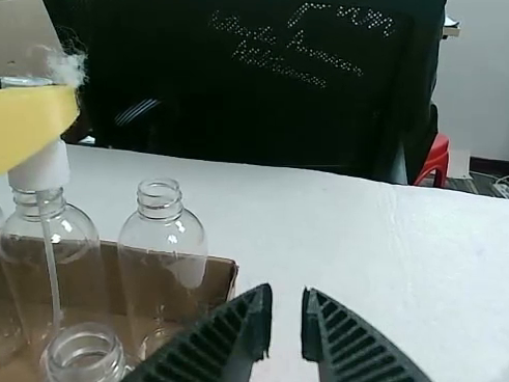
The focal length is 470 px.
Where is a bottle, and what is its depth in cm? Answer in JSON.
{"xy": [163, 251], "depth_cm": 21.2}
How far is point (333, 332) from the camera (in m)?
0.117
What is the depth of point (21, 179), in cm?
18.4
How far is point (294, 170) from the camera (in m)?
0.485
